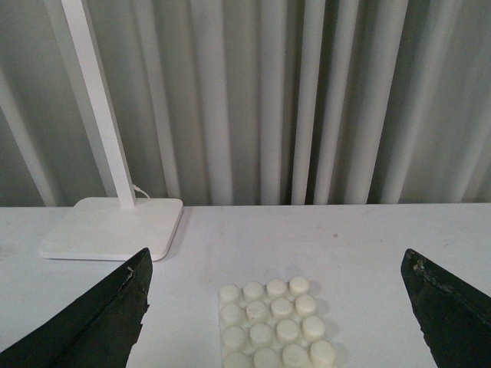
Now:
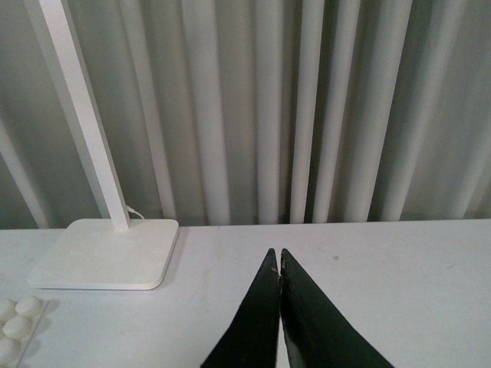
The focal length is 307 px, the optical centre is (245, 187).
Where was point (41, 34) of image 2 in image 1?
[55, 15]
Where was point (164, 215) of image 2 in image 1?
[169, 196]
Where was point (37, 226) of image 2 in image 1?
[45, 205]
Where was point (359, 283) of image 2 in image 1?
[357, 258]
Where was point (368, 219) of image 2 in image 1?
[368, 202]
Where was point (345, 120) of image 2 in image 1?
[346, 104]
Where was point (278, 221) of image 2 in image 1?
[280, 204]
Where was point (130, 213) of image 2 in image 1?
[136, 192]
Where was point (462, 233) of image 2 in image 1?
[459, 215]
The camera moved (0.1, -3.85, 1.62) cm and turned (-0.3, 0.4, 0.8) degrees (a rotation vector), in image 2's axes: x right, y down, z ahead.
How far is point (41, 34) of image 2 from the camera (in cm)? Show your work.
Same point in image 1: (55, 15)
Lens distortion: small
Corrected for the turn = (55, 15) rotated by (0.3, -0.4, -0.8) degrees = (49, 15)
Disparity in y = 15 − 34 = -19 px
Pixels from centre = 15 − 187 = -172 px
Depth = (focal length × move down − pixels from centre × move ahead) ÷ disparity = (307 × (-3.85) − (-172) × 1.62) ÷ (-19) = (-1181.95 − (-278.64)) ÷ (-19) = -903.31 ÷ (-19) = 47.5 cm
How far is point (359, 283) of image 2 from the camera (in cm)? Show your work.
Same point in image 1: (357, 258)
Lens distortion: small
Corrected for the turn = (357, 258) rotated by (0.3, -0.4, -0.8) degrees = (355, 255)
Disparity in y = 255 − 283 = -28 px
Pixels from centre = 255 − 187 = 68 px
Depth = (focal length × move down − pixels from centre × move ahead) ÷ disparity = (307 × (-3.85) − 68 × 1.62) ÷ (-28) = (-1181.95 − 110.16) ÷ (-28) = -1292.11 ÷ (-28) = 46.1 cm
